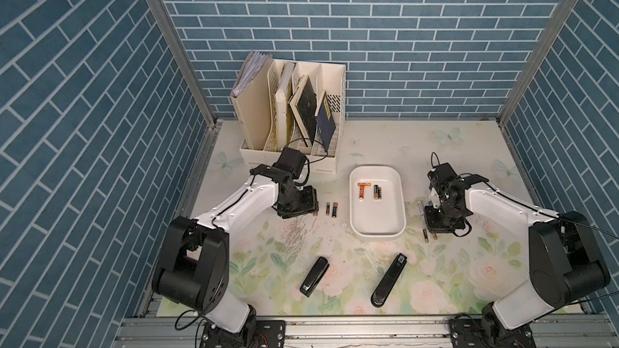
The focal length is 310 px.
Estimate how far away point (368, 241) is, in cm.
91.3
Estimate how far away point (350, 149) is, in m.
1.139
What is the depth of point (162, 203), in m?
0.945
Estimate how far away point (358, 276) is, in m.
0.850
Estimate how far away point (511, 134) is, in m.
1.239
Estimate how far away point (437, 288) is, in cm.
83.1
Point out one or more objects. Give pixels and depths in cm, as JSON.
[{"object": "long black stapler", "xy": [383, 287], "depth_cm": 78.8}, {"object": "aluminium mounting rail", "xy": [329, 339], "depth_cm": 76.4}, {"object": "dark blue notebook", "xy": [324, 122], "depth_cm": 103.5}]
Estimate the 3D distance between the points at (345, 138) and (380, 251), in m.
0.455
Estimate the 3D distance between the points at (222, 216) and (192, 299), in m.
0.122
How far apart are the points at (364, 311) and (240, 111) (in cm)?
64.6
